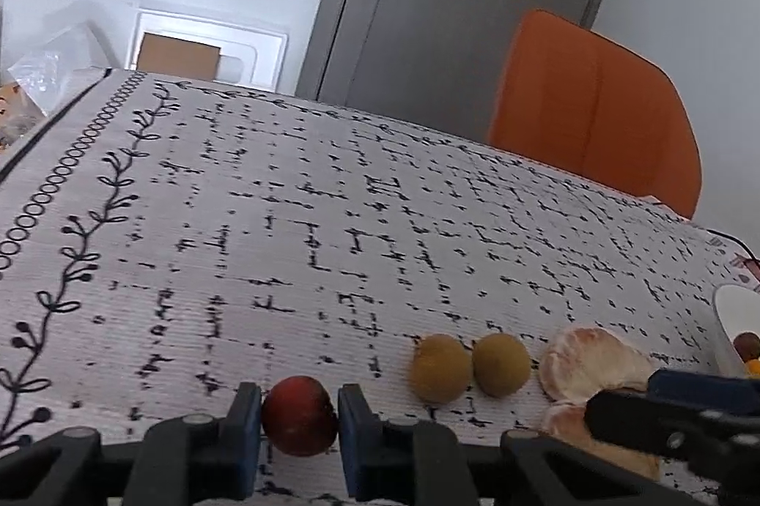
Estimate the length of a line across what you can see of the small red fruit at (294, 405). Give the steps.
Actual span ≈ 2.0 cm
Endpoints: (285, 379), (311, 455)
Span in pixels = √((311 − 285)² + (455 − 379)²) = 80 px
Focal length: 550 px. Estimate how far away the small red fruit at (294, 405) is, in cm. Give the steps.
Distance = focal length × actual span ÷ span in pixels = 550 × 2.0 ÷ 80 = 13.8 cm
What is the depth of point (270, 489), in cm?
15.9
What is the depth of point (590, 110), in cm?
74.9
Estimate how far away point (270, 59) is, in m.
1.546
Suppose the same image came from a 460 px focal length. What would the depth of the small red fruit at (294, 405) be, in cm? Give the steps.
Distance = focal length × actual span ÷ span in pixels = 460 × 2.0 ÷ 80 = 11.5 cm
